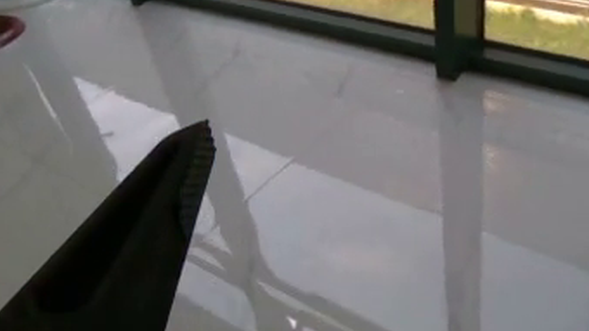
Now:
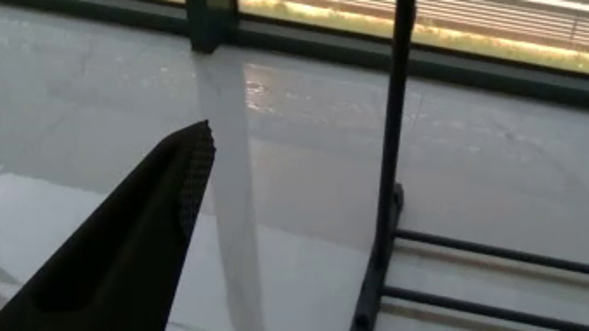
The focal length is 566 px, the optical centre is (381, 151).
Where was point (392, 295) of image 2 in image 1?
out of view
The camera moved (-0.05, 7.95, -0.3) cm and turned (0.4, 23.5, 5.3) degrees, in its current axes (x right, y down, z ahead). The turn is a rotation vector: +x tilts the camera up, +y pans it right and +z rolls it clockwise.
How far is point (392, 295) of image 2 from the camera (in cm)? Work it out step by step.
Same point in image 1: out of view, so can't triangulate
Depth ≈ 91.4 cm
